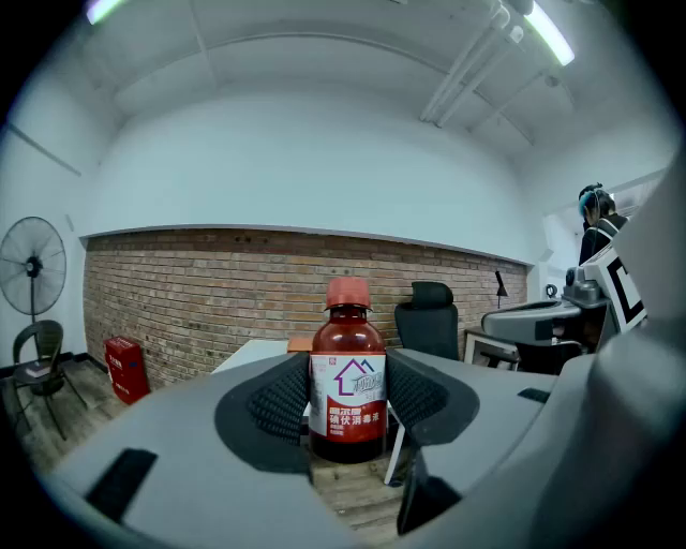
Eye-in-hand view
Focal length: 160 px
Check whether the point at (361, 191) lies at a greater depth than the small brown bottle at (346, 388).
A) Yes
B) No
A
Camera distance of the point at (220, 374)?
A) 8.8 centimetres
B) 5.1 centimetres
B
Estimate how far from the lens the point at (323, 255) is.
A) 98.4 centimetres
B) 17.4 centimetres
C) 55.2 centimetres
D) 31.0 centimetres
A
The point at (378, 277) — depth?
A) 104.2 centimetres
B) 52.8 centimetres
A
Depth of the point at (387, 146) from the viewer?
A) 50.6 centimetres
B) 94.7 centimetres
B
